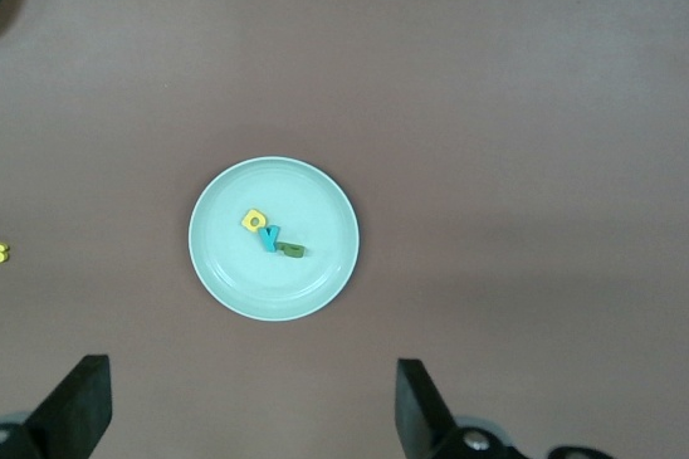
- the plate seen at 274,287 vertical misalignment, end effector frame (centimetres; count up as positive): -11
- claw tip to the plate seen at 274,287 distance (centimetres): 44
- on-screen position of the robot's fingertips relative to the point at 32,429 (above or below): above
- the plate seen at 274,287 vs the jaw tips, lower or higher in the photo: higher
